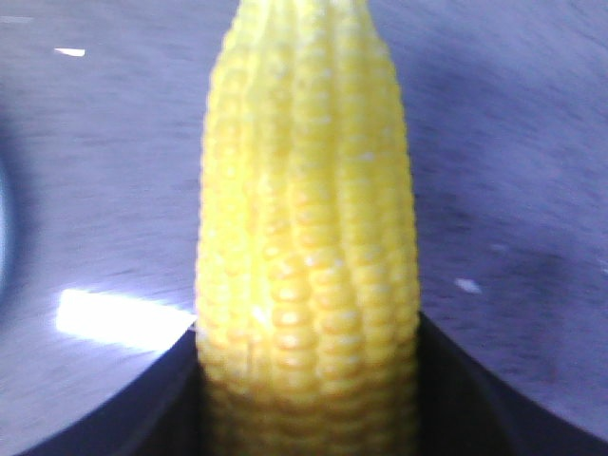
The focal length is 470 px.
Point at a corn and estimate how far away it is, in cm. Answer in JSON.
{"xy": [309, 294], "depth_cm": 8.1}
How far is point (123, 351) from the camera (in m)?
0.215
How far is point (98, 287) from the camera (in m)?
0.216
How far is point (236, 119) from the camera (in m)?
0.085
